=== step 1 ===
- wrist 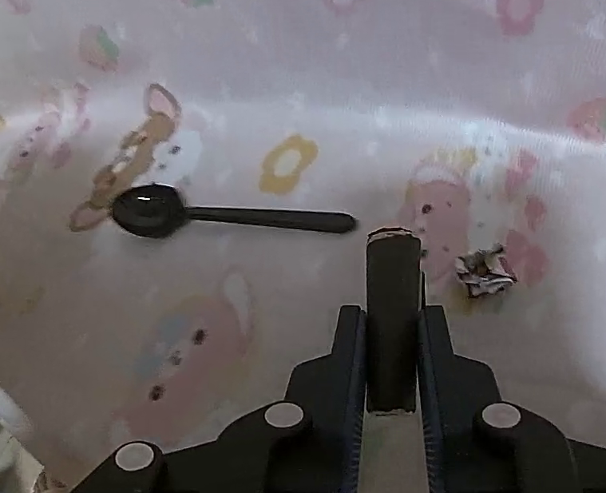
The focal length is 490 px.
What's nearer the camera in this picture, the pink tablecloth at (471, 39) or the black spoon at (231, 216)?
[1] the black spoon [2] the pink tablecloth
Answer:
2
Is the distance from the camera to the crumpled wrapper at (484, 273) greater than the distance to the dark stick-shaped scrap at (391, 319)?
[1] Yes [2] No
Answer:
1
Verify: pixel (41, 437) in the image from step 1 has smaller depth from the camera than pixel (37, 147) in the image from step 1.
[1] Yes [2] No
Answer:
1
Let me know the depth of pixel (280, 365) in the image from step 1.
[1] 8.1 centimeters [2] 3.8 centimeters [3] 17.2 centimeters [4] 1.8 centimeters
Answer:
3
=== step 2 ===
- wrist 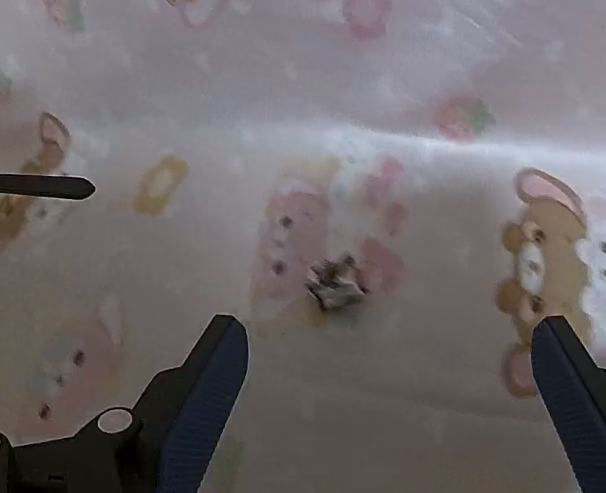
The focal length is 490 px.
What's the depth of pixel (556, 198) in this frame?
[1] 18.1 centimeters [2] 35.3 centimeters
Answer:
1
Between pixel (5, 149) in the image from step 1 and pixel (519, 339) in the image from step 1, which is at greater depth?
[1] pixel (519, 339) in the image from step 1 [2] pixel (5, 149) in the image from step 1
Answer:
2
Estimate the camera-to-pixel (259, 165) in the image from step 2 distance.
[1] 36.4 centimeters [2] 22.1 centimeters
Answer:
2
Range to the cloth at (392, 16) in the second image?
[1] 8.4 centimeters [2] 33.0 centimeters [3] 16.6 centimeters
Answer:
3
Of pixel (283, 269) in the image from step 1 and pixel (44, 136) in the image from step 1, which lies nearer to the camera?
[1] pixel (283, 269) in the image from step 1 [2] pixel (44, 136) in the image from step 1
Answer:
1
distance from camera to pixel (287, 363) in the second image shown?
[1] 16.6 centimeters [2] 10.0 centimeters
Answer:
1
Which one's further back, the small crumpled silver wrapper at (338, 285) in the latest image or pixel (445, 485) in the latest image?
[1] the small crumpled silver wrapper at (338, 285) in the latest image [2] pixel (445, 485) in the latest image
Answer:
1
